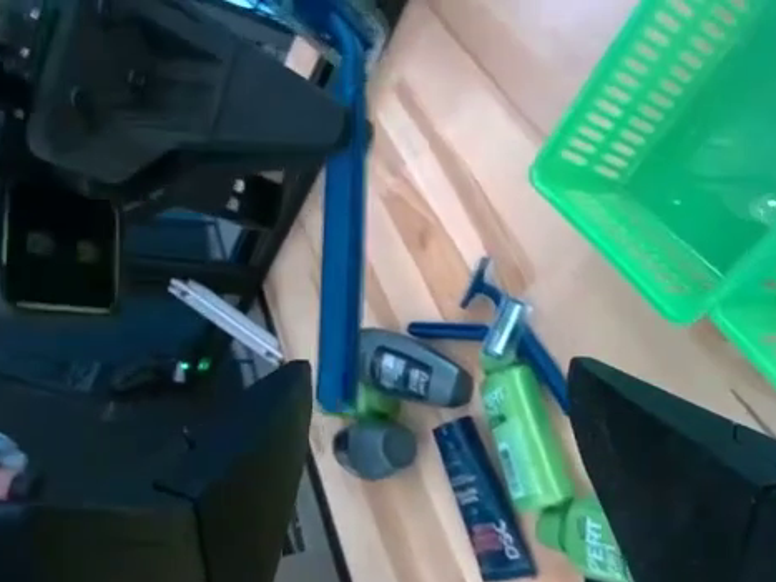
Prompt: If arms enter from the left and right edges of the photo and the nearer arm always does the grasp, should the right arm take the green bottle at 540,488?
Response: Yes.

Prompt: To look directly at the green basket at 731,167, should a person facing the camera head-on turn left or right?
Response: Left.

